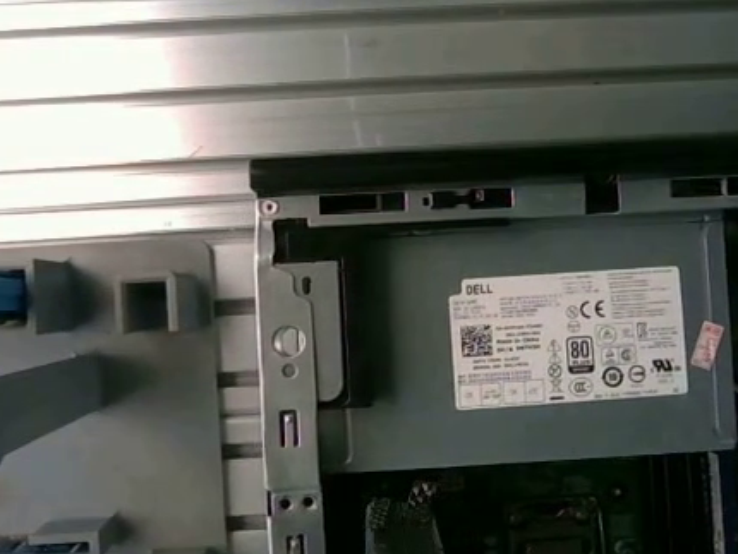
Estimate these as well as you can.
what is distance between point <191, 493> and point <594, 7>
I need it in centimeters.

about 35.3cm

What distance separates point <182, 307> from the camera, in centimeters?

about 33.9cm

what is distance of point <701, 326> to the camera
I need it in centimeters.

about 22.4cm

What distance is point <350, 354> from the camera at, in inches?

about 8.3in

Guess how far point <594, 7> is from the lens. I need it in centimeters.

about 38.4cm

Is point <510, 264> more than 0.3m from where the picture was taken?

no

